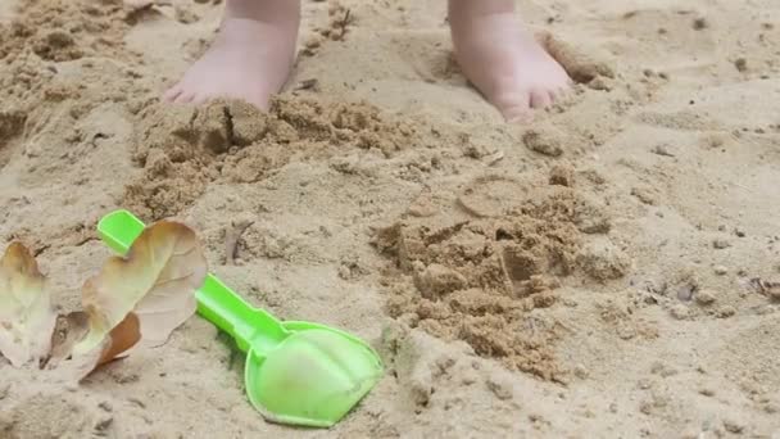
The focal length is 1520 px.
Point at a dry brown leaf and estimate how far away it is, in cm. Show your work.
Location: (146, 286)
Opposite edges: (73, 351), (198, 241)
Size in pixels = sqrt((198 - 73)**2 + (351 - 241)**2) = 167 px
True size ~ 9.3 cm
Depth = focal length * true size / size in pixels = 1520 * 9.3 / 167 = 84.6 cm
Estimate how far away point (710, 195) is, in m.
1.04
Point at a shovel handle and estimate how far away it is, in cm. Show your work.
Location: (207, 294)
Opposite edges: (103, 217), (277, 343)
Size in pixels = sqrt((277 - 103)**2 + (343 - 217)**2) = 215 px
True size ~ 12.7 cm
Depth = focal length * true size / size in pixels = 1520 * 12.7 / 215 = 89.8 cm
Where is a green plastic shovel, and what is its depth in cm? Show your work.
Location: (277, 349)
Opposite edges: (100, 221), (354, 403)
Size in pixels = sqrt((354 - 100)**2 + (403 - 221)**2) = 312 px
True size ~ 17.7 cm
Depth = focal length * true size / size in pixels = 1520 * 17.7 / 312 = 86.2 cm
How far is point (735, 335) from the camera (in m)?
0.88
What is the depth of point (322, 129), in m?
1.09
